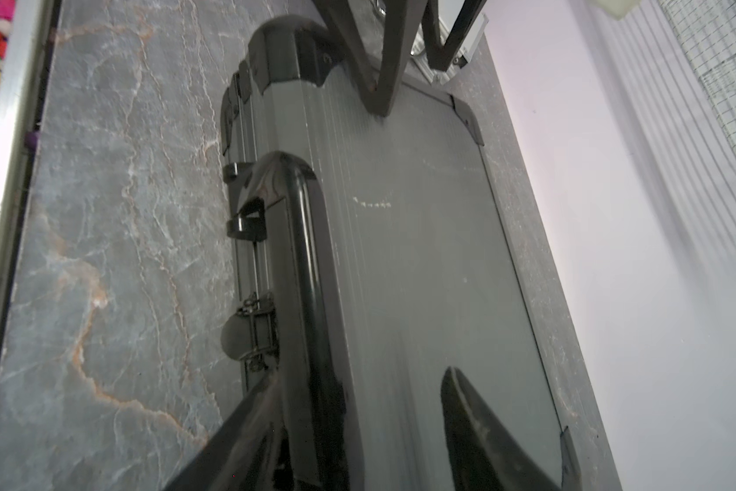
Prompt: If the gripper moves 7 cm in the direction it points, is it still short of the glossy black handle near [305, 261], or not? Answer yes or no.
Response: No

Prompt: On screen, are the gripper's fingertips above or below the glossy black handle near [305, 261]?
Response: Below

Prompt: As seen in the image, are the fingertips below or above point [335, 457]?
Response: Above

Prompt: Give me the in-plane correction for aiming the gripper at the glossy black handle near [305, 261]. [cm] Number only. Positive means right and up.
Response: -2.1, 2.6

